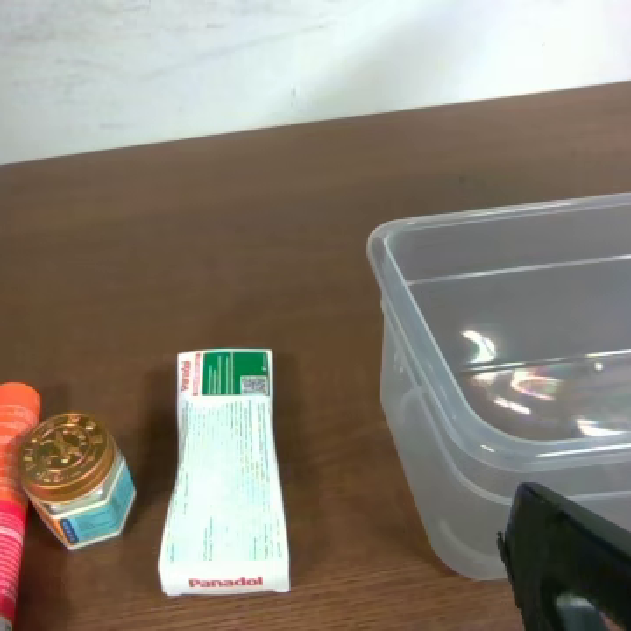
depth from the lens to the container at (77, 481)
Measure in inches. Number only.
9.1
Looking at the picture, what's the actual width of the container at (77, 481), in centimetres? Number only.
4.0
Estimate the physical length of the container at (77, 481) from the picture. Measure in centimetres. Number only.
6.0
